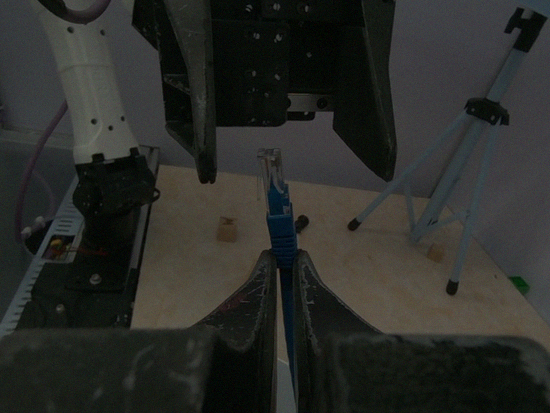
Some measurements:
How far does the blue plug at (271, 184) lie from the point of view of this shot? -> 12.7 cm
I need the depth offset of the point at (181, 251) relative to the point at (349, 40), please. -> 43.0 cm
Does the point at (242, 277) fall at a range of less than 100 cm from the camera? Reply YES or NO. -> YES
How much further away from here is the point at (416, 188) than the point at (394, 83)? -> 18.1 cm
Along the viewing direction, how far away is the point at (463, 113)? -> 58.1 cm
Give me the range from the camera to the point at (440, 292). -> 64.8 cm
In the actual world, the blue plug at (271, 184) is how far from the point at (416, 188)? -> 93.4 cm
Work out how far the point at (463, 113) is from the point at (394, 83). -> 25.1 cm
